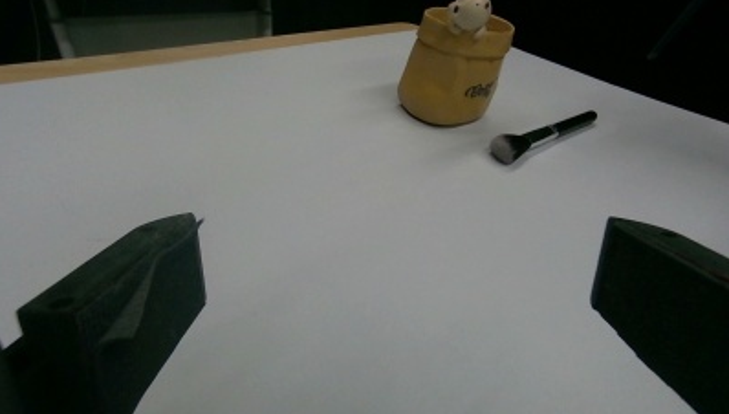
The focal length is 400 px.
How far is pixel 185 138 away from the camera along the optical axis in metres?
0.276

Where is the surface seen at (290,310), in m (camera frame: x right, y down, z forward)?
(-0.033, 0.046, 0.177)

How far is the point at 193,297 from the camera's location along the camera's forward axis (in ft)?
0.266

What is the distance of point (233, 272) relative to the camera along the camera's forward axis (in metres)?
0.190

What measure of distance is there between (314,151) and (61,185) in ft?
0.500

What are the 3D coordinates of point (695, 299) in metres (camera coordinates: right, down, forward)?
(0.057, 0.016, 0.069)

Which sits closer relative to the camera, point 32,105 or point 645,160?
point 32,105

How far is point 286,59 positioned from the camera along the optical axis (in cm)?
42.2

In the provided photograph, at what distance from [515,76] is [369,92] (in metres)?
0.203

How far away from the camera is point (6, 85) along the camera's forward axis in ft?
0.981

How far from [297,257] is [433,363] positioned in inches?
3.26

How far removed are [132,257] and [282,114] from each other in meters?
0.271

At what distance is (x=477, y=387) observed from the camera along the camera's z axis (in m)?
0.161

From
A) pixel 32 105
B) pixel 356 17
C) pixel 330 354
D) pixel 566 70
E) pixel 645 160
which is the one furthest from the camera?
pixel 356 17

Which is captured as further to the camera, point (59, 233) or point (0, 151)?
point (0, 151)

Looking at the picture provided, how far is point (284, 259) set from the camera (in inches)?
7.89

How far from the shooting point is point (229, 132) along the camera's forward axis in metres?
0.290

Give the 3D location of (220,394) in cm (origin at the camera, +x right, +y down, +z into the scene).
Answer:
(-5.3, 6.9, 14.4)

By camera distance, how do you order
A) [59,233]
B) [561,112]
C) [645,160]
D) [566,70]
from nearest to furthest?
[59,233]
[645,160]
[561,112]
[566,70]

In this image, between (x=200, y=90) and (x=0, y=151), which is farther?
(x=200, y=90)

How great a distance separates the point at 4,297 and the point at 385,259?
0.168 m

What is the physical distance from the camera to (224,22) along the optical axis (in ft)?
5.306

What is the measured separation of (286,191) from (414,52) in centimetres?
16.6
